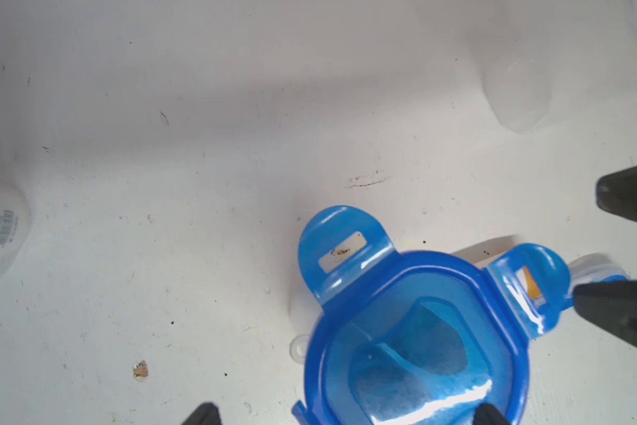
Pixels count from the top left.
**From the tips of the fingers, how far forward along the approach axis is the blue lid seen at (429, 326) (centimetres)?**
4.2

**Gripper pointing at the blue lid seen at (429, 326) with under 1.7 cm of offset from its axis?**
No

